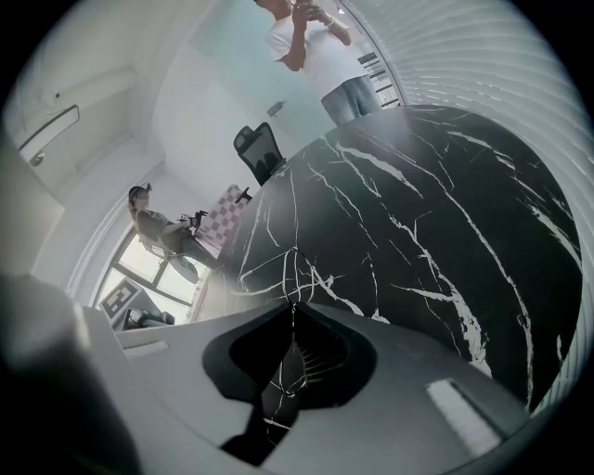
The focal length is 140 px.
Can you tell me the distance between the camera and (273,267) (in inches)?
9.30

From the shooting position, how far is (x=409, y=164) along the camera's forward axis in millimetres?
159

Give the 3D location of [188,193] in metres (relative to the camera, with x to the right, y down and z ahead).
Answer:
(-2.296, -0.875, 2.534)

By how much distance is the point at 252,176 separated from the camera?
6.721 feet

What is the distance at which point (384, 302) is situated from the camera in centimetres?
10.5

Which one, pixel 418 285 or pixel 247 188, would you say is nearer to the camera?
pixel 418 285

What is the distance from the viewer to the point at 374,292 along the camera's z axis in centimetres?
11.6

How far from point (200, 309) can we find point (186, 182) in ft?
8.209

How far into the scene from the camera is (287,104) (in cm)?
117.7

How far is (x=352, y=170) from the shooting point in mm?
242

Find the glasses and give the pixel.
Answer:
[289,278]

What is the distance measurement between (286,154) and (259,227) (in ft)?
5.378

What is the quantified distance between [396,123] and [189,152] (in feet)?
9.086

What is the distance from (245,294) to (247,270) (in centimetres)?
5.9

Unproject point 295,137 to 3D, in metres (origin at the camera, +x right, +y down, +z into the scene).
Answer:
(0.008, -1.144, 1.468)

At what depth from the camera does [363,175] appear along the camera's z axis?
21.3 centimetres

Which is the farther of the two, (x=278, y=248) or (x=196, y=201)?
(x=196, y=201)

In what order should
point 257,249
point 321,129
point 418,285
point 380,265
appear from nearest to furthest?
point 418,285, point 380,265, point 257,249, point 321,129
